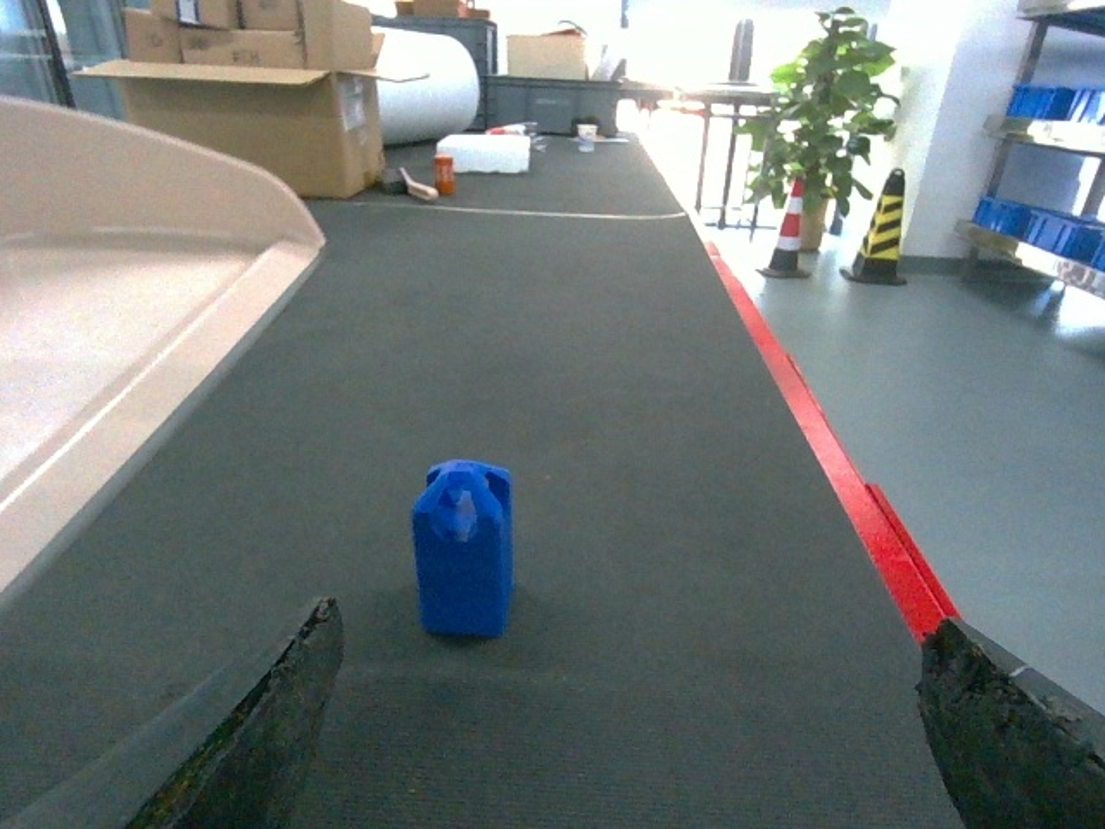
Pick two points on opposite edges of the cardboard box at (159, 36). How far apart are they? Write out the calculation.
Physical size ≈ 9.6 cm
Edges: (126, 36), (178, 36)
Apparent size = 178 - 126 = 52 px
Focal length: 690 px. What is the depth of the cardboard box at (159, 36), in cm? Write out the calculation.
Depth = focal length * physical size / apparent size = 690 * 9.6 / 52 = 127.4 cm
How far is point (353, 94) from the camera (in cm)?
147.0
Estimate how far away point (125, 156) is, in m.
0.286
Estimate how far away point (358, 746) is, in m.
0.314
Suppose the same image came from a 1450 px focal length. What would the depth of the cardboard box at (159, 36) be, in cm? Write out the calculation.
Depth = focal length * physical size / apparent size = 1450 * 9.6 / 52 = 267.7 cm
